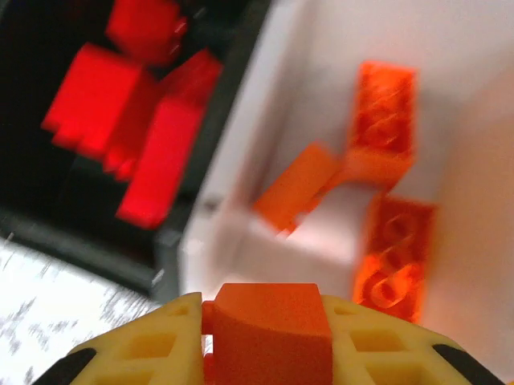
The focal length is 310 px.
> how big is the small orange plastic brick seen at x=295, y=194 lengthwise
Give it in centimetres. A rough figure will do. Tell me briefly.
5 centimeters end to end.
